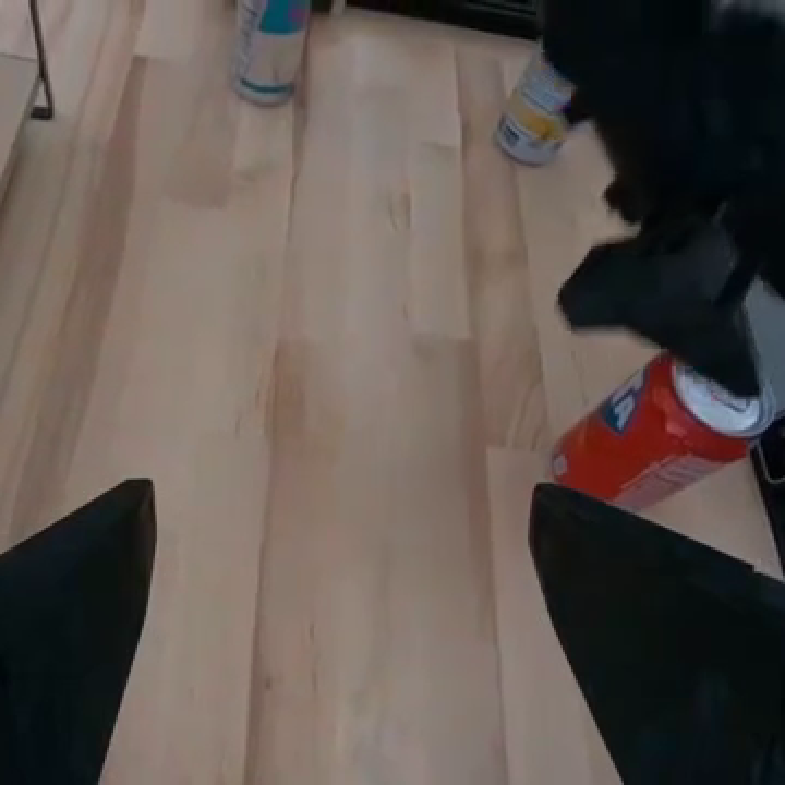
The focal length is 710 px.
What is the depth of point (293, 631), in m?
0.383
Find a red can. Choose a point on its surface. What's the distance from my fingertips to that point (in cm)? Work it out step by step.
Where the fingertips would meet: pixel (362, 523), depth: about 11.0 cm
Red can: pixel (659, 432), depth: about 36.0 cm
Forward = object depth - fingertip depth = 36.0 - 11.0 = 25.0 cm
Right of the fingertips: about 17.6 cm
Down from the fingertips: about -0.2 cm
Straight-line distance = sqrt(forward^2 + right^2 + down^2) = sqrt(25.0^2 + 17.6^2 + (-0.2)^2) = 30.6 cm
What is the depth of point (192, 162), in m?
0.530
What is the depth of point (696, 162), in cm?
27.5
